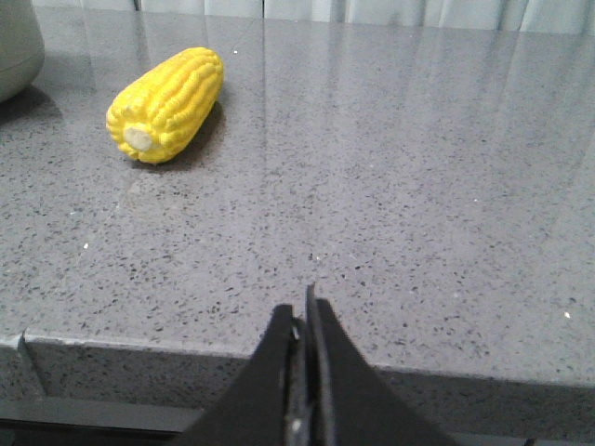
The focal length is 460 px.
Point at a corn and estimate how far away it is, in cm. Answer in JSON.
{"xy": [166, 92], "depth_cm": 28.8}
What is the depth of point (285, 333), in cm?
9.5
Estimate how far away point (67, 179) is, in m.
0.281
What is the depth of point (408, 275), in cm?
21.8
